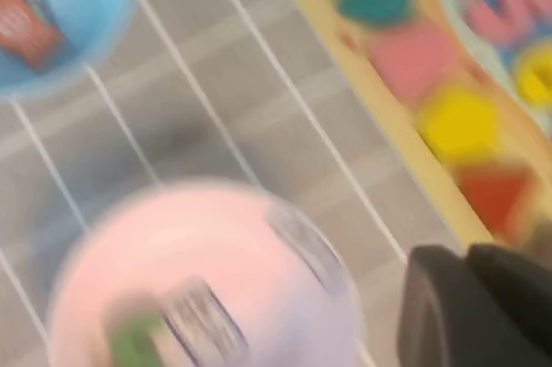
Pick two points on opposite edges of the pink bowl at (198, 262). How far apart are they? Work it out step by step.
Real size ≈ 12.6 cm
Opposite edges: (49, 311), (360, 311)
Size in pixels = 360 − 49 = 311 px
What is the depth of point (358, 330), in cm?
29.9
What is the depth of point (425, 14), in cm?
36.5
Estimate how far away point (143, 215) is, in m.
0.322
